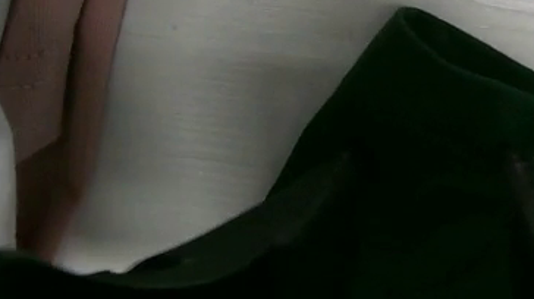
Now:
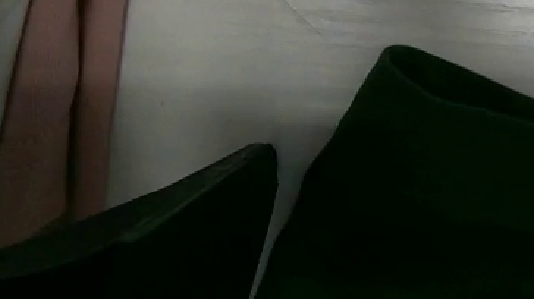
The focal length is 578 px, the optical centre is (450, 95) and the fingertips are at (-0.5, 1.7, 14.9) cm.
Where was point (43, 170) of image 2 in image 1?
[42, 89]
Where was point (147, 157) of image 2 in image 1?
[152, 82]
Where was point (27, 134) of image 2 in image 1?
[29, 47]
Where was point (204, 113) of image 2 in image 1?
[218, 42]
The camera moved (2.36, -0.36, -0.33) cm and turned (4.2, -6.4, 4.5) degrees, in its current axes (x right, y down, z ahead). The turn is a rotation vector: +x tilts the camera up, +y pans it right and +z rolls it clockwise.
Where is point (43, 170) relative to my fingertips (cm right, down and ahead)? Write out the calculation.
Match in image 1: (42, 89)
Lens distortion: small
With the camera's turn undone = (42, 89) rotated by (-4.2, 6.4, -4.5) degrees = (133, 158)
Disparity in x = 133 - 43 = 90 px
Pixels from centre = 133 - 450 = -317 px
Depth = (focal length × move right - pixels from centre × move ahead) / disparity = (578 × 2.36 - (-317) × (-0.33)) / 90 = (1364.08 - 104.61) / 90 = 1259.47 / 90 = 14.0 cm
Right of the camera ≈ -10.0 cm
Down from the camera ≈ 1.9 cm
From the fingertips = (right, down, depth) - fingertips = (-10.0, 1.9, 14.0) - (-0.5, 1.7, 14.9) = (-9.5, 0.2, -0.9) cm
Between the fingers? no
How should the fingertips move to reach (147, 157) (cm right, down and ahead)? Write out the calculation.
Match in image 1: (152, 82)
Lens distortion: small
With the camera's turn undone = (152, 82) rotated by (-4.2, 6.4, -4.5) degrees = (230, 144)
Disparity in x = 230 - 147 = 83 px
Pixels from centre = 230 - 450 = -220 px
Depth = (focal length × move right - pixels from centre × move ahead) / disparity = (578 × 2.36 - (-220) × (-0.33)) / 83 = (1364.08 - 72.6) / 83 = 1291.48 / 83 = 15.6 cm
Right of the camera = (x - centre x) × depth / focal length = (147 - 450) × 15.6 / 578 = -8.2 cm
Down from the camera = (y - centre y) × depth / focal length = (157 - 95) × 15.6 / 578 = 1.7 cm
From the fingertips = (right, down, depth) - fingertips = (-8.2, 1.7, 15.6) - (-0.5, 1.7, 14.9) = (-7.7, 0.0, 0.7) cm
Between the fingers? no
